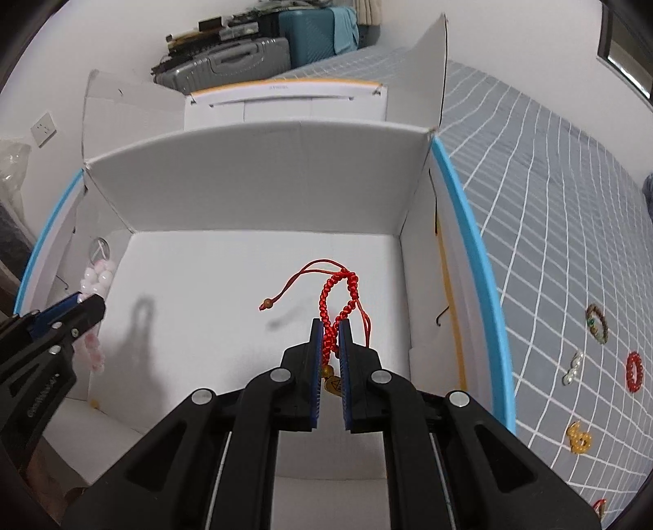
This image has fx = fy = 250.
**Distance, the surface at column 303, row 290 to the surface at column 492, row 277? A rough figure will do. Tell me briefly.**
The distance is about 16 cm.

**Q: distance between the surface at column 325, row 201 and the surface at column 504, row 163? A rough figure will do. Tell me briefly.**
41 cm or so.

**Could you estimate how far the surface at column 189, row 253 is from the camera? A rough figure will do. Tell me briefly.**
The surface at column 189, row 253 sits about 23 cm away.

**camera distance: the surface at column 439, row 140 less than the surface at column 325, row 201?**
Yes.

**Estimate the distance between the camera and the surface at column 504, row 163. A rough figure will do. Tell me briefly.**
38 cm or so.

